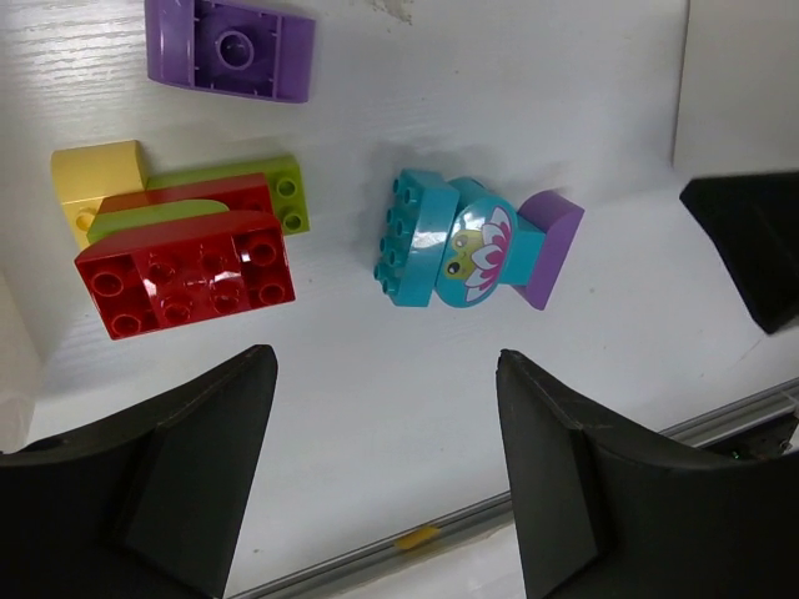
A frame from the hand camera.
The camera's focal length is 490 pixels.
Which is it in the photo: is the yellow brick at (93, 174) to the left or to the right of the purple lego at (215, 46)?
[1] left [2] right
1
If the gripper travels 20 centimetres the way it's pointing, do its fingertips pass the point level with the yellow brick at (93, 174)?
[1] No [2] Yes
2
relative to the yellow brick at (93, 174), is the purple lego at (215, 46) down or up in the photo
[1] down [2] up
2
